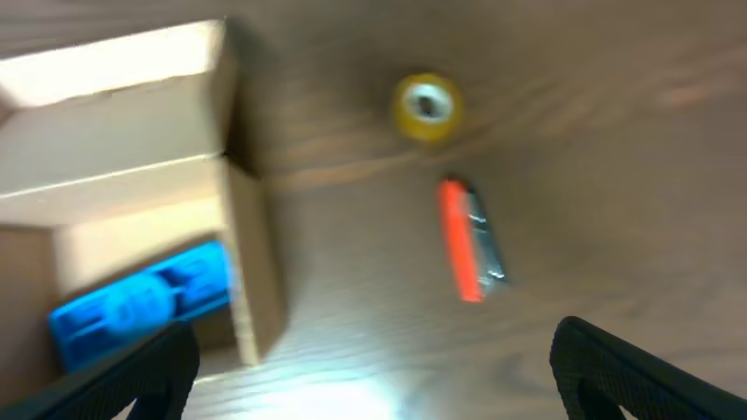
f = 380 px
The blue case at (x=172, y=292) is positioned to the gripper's left.
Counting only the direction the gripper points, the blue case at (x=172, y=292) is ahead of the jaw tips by 0.177 meters.
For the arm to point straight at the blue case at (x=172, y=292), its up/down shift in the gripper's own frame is 0.118 meters down.
